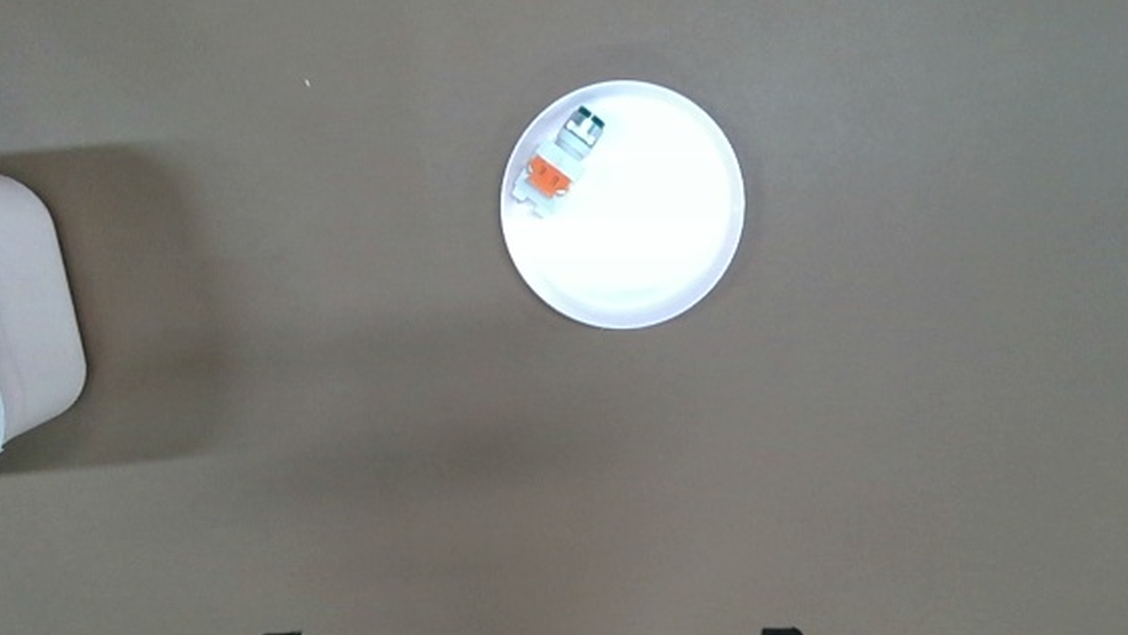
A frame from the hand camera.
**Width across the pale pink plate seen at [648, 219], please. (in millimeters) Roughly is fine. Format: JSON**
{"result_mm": 186}

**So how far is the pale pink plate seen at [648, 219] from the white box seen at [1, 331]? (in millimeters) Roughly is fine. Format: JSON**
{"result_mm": 462}

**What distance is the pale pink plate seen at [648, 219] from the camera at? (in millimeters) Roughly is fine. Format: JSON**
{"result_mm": 602}

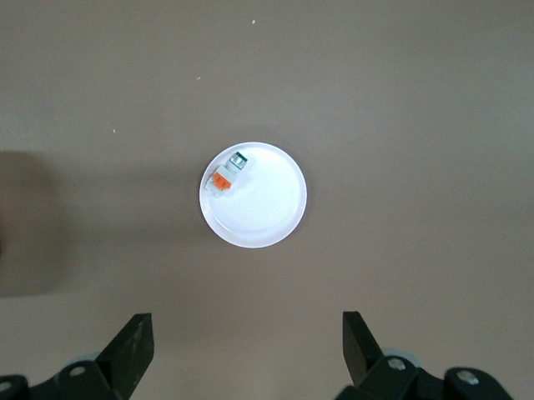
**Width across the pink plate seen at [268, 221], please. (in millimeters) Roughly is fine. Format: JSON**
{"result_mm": 186}

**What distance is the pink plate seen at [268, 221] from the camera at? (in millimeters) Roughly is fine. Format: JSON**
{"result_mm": 579}

